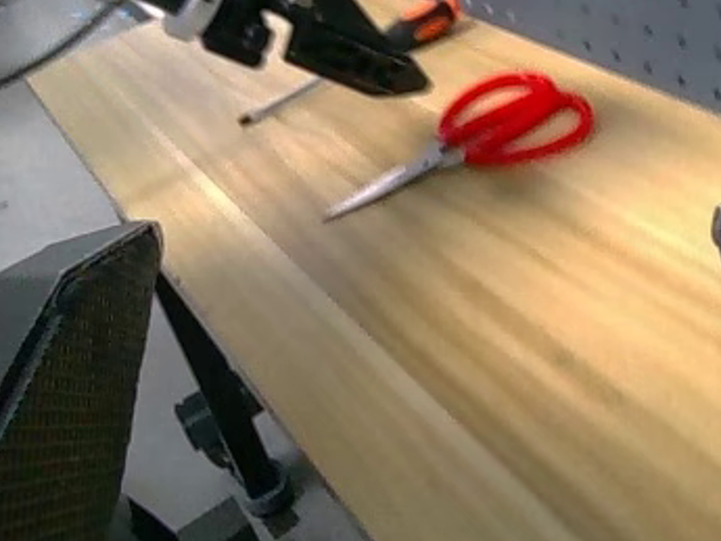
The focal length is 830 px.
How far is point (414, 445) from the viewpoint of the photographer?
1.083ft

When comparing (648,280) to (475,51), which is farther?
(475,51)

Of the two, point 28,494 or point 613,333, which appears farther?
point 613,333

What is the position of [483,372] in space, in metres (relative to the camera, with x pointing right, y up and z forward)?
(0.051, -0.042, 0.348)

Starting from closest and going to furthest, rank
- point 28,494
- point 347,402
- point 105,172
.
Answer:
point 28,494 < point 347,402 < point 105,172

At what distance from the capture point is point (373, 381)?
0.36 meters

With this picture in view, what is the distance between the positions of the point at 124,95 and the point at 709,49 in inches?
16.68

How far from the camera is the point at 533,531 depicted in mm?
291

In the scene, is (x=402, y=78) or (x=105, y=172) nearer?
(x=402, y=78)

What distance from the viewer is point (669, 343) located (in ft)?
1.09

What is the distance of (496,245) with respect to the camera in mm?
405

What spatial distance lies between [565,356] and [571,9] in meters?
0.26

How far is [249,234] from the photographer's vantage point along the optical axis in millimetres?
458

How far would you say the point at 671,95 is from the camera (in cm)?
46.5

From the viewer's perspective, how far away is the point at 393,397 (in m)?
0.35

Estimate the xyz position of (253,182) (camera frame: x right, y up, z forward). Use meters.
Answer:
(-0.065, 0.054, 0.496)

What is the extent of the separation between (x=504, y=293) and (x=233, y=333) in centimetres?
13.1

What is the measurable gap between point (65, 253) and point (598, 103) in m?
0.44

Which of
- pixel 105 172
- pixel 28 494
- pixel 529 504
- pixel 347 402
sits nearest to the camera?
pixel 28 494

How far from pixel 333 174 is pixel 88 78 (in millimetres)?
294

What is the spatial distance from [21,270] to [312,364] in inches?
11.66

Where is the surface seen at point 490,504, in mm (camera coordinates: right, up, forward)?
(46, -83, 302)

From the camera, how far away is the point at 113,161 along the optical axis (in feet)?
1.80
